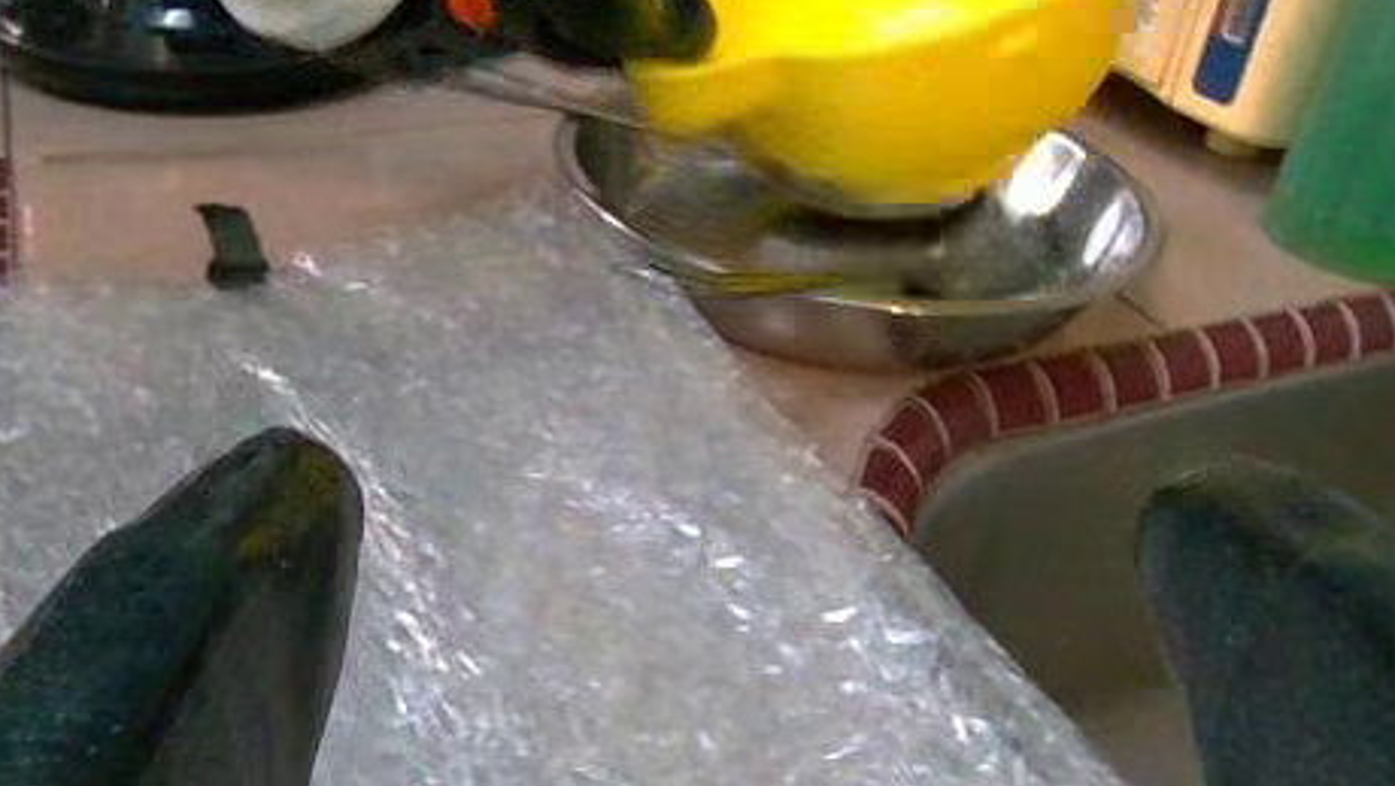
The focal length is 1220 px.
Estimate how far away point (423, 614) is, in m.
0.19
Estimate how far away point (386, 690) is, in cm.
18.1
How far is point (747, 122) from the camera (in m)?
0.29
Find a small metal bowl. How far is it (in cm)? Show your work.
Position in the image: (1068, 250)
Edge pixels: (632, 241), (1154, 255)
Span in pixels = sqrt((1154 - 632)**2 + (255 - 241)**2) = 522 px
True span ~ 13.2 cm
Depth = focal length * true span / span in pixels = 1220 * 13.2 / 522 = 30.9 cm
